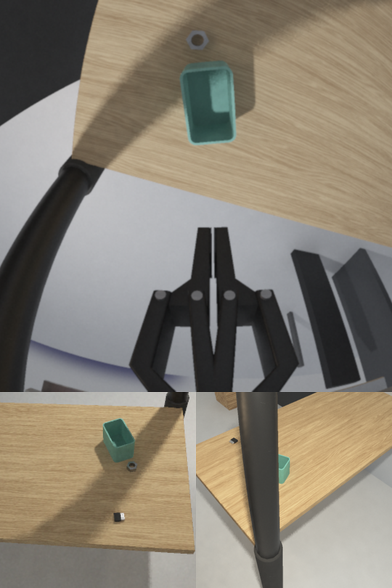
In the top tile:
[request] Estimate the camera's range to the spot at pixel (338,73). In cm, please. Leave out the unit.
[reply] 38.2
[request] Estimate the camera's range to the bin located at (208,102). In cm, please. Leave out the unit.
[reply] 43.3
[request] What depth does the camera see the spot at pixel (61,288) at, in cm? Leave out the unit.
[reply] 202.0
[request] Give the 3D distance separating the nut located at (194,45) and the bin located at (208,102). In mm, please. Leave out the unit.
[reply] 107
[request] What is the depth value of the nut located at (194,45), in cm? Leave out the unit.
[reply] 36.1
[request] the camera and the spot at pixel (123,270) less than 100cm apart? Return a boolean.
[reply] false
